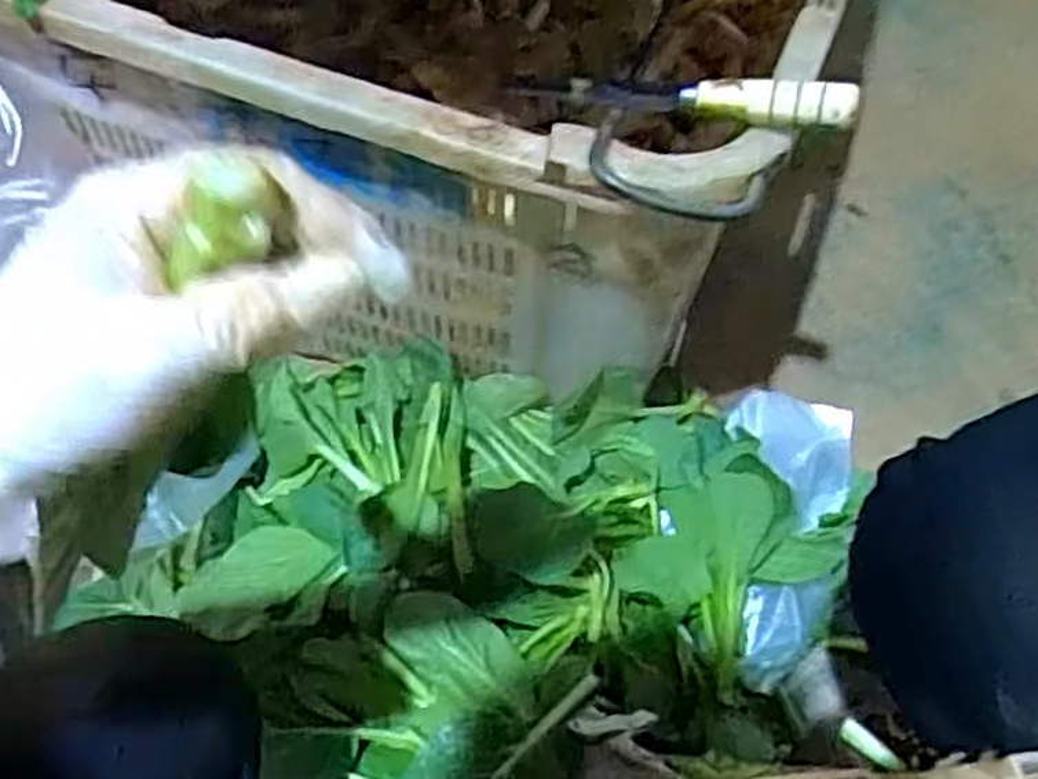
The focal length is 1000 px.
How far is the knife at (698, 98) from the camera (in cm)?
56.9
